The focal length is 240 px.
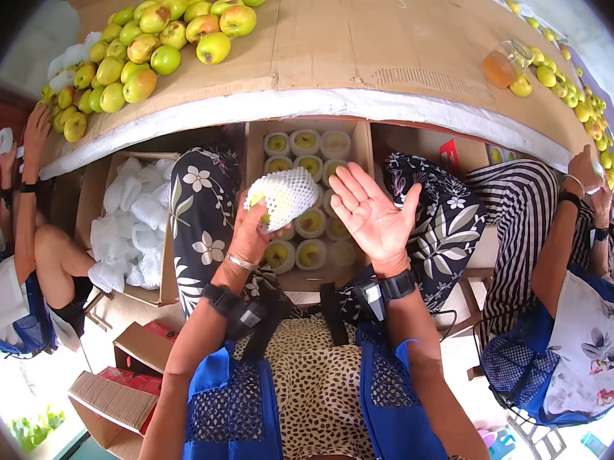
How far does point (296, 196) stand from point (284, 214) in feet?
0.11

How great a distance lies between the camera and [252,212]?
0.998 feet

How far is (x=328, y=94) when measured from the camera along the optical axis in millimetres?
306

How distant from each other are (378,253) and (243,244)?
0.614 feet

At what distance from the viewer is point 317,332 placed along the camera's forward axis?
12.50 inches

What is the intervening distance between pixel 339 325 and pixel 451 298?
607 mm

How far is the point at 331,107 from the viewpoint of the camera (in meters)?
0.31

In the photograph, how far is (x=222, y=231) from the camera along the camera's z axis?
0.34m

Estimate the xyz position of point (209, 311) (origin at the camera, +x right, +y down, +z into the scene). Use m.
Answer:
(-0.135, 0.110, 0.292)

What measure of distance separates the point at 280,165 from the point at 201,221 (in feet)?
1.15

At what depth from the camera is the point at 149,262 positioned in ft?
1.66

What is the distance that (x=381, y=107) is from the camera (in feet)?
1.00

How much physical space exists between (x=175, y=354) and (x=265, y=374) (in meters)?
0.15

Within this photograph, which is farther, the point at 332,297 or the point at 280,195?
the point at 332,297

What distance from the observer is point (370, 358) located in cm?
22.4

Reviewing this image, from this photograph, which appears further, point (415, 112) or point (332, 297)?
point (332, 297)

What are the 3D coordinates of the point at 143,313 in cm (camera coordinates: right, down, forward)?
(-68.6, 33.9, 75.9)

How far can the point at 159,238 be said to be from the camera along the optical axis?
563mm

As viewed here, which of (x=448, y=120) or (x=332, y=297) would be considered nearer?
(x=448, y=120)

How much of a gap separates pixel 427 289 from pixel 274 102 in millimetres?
379

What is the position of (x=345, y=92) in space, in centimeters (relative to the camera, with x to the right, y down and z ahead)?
(5.6, -20.6, 30.6)
